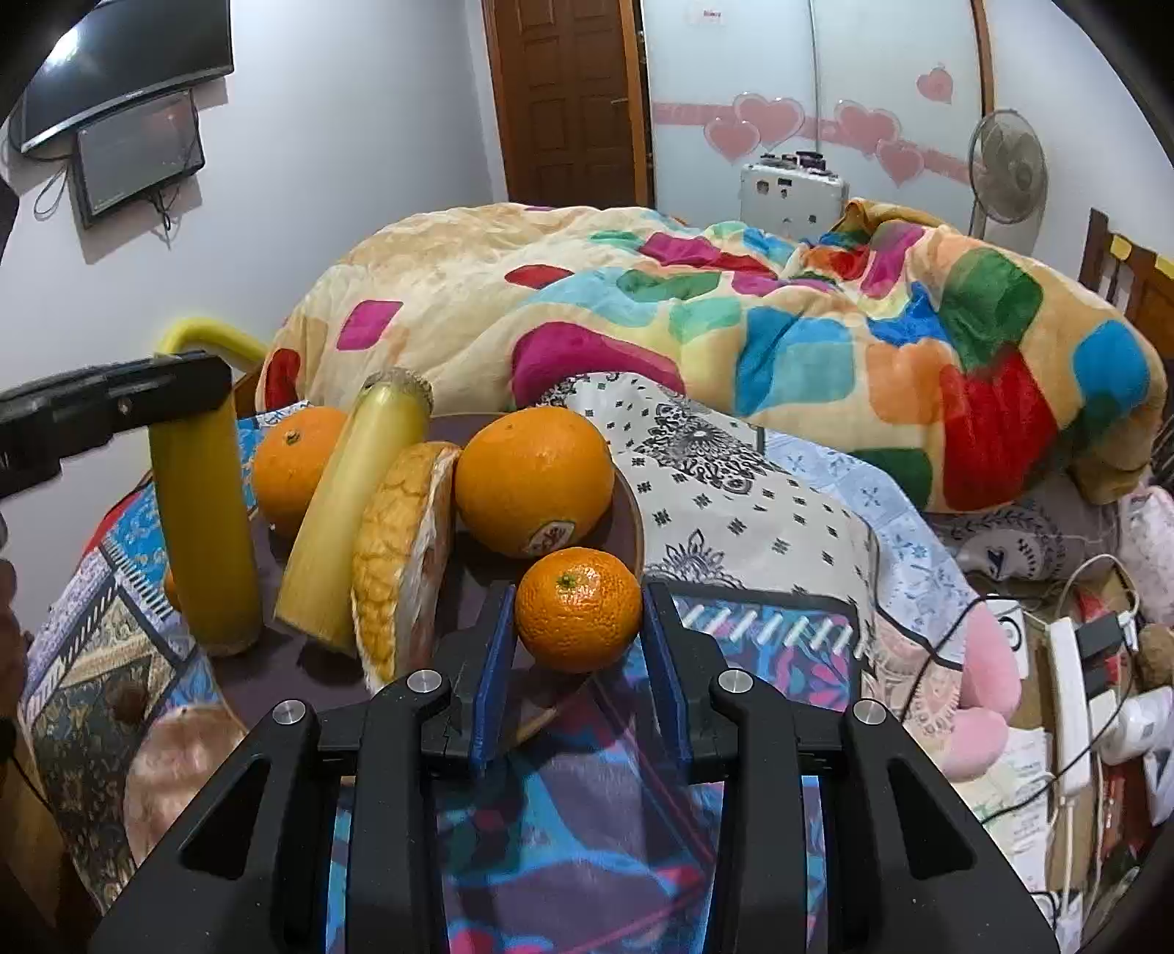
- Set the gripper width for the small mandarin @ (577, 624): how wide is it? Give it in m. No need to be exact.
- 0.03 meters
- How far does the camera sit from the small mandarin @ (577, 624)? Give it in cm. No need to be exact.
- 10 centimeters
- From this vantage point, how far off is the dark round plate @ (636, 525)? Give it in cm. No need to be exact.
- 17 centimeters
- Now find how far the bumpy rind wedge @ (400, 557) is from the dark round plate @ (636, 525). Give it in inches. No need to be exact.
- 3 inches
